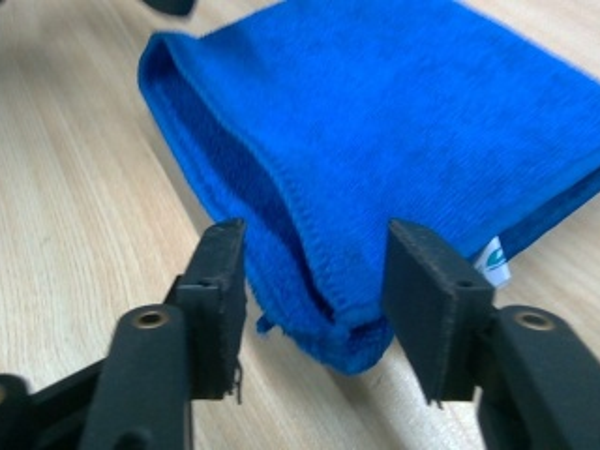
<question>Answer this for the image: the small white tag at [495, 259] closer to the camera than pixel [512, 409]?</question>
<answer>Nope.</answer>
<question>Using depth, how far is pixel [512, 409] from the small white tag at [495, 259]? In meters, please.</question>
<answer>I get 0.054m.</answer>
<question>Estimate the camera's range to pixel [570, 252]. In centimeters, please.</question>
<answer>That's 14.5cm.</answer>
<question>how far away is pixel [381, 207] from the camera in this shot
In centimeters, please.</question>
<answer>Close to 12.5cm.</answer>
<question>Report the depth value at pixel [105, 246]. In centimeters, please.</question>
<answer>About 15.6cm from the camera.</answer>
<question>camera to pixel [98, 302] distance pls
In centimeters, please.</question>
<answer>Its depth is about 14.4cm.</answer>
